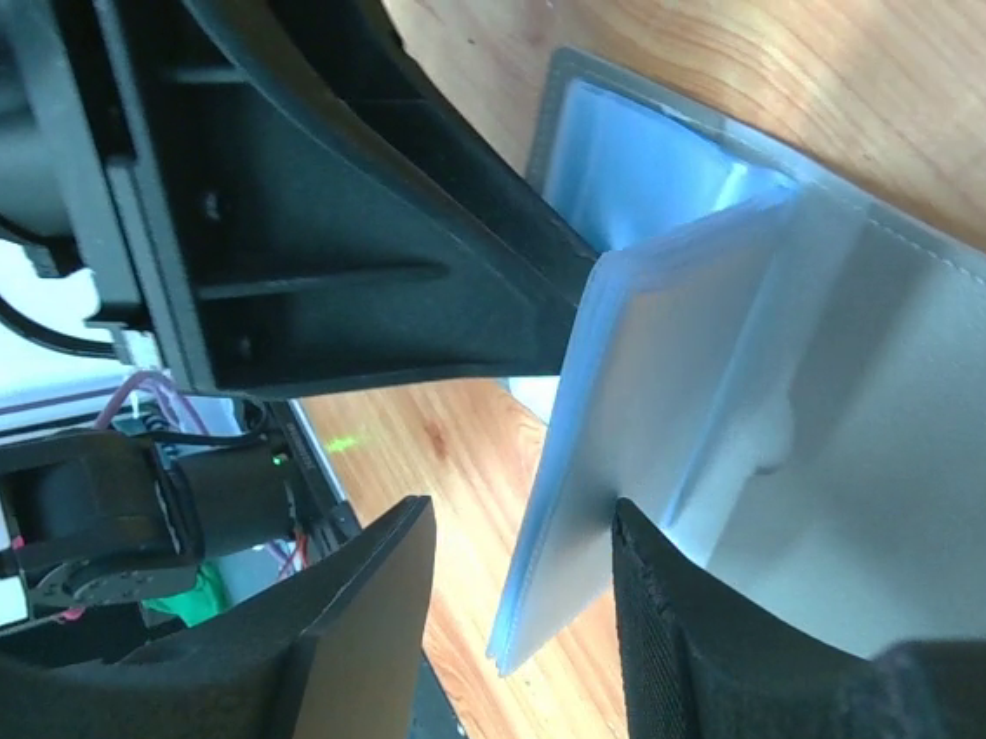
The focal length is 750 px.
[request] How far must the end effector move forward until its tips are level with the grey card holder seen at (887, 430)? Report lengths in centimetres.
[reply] Around 1.0 cm.
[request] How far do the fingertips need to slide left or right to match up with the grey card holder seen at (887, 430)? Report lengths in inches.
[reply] Right: 2.9 in.
